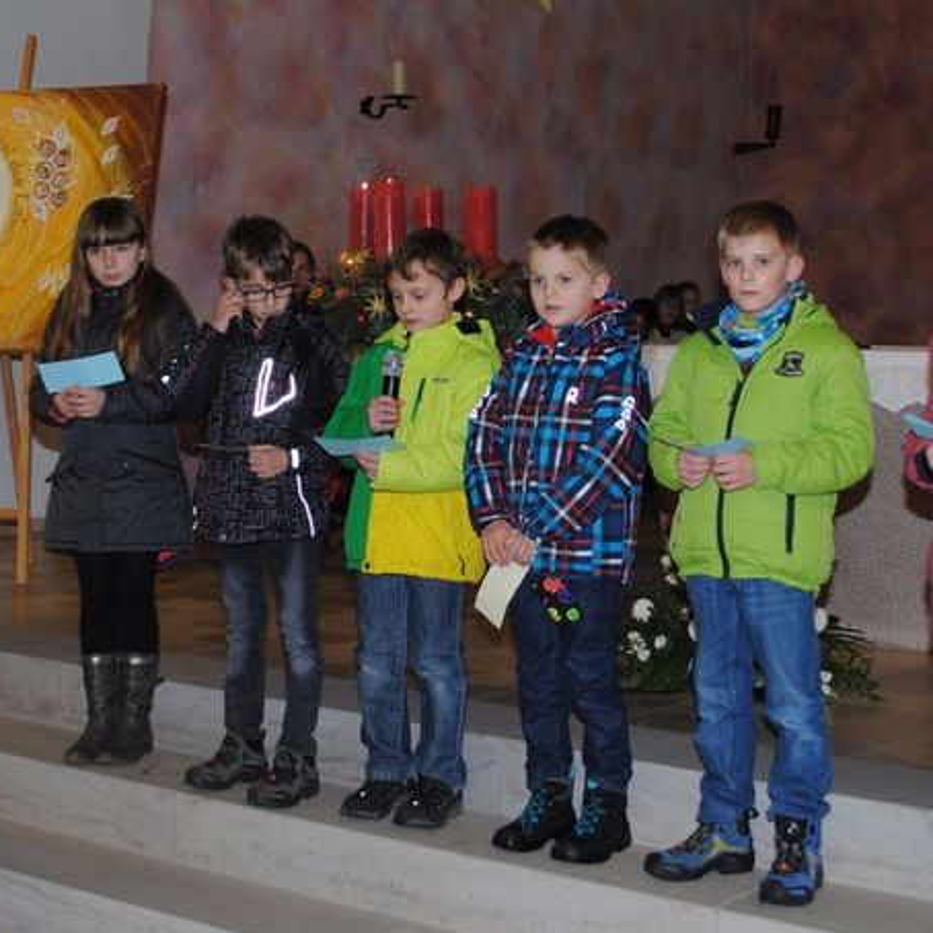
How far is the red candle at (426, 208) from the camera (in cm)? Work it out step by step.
Edge pixels: (428, 187), (428, 228)
True span ~ 12.1 cm
Span in the image = 228 - 187 = 41 px
Focal length ~ 1840 px
Depth = focal length * true span / span in the image = 1840 * 12.1 / 41 = 543.0 cm
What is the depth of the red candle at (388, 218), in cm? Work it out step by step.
Edge pixels: (388, 176), (386, 259)
True span ~ 25.6 cm
Span in the image = sqrt((388 - 386)**2 + (259 - 176)**2) = 83 px
Depth = focal length * true span / span in the image = 1840 * 25.6 / 83 = 567.5 cm
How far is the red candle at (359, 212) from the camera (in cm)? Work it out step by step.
Edge pixels: (359, 181), (359, 251)
True span ~ 21.8 cm
Span in the image = 251 - 181 = 70 px
Depth = focal length * true span / span in the image = 1840 * 21.8 / 70 = 573.0 cm
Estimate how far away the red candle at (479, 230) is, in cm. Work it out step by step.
Edge pixels: (483, 183), (482, 265)
True span ~ 24.7 cm
Span in the image = sqrt((483 - 482)**2 + (265 - 183)**2) = 82 px
Depth = focal length * true span / span in the image = 1840 * 24.7 / 82 = 554.2 cm
